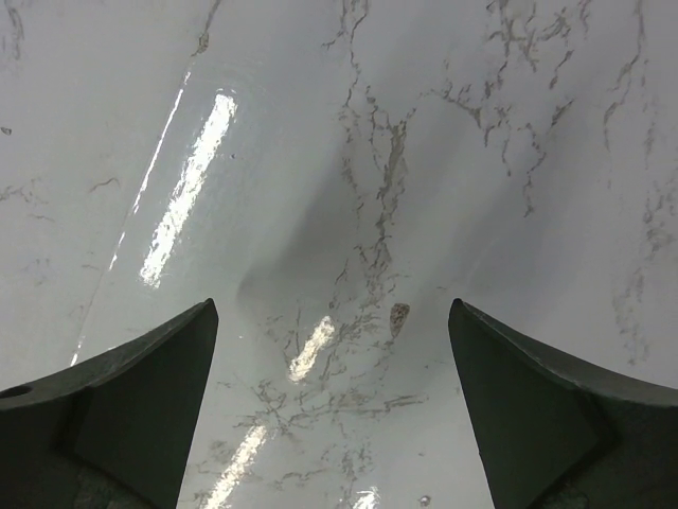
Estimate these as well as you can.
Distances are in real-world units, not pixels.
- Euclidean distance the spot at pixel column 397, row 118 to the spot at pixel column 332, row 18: 1.5in.
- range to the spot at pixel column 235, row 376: 7.0in.
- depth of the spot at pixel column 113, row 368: 3.5in.
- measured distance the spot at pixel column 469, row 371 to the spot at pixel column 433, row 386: 1.8in.
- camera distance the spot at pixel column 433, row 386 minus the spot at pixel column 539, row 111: 1.4in.
